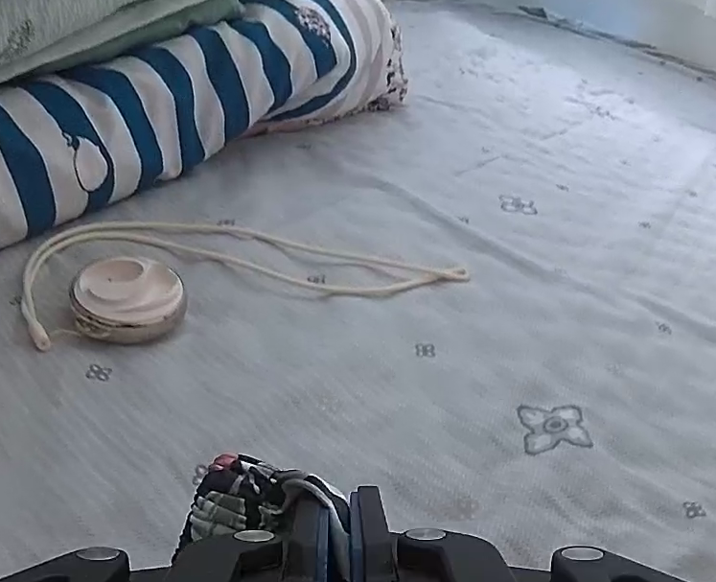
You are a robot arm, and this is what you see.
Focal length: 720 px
Which of these is closer to the viewer: point (x=278, y=320) or point (x=523, y=44)? Reply in plain English. Answer: It's point (x=278, y=320).
Point (x=270, y=136) or point (x=306, y=352): which one is farther away from the camera? Reply in plain English. Answer: Point (x=270, y=136) is further away.
Less than 10 centimetres between the lens and point (x=591, y=499)? Write 1 for yes and 0 for no. Answer: 0
Check whether point (x=473, y=383) lies at a greater depth than point (x=370, y=249). Write 1 for yes and 0 for no. Answer: 0
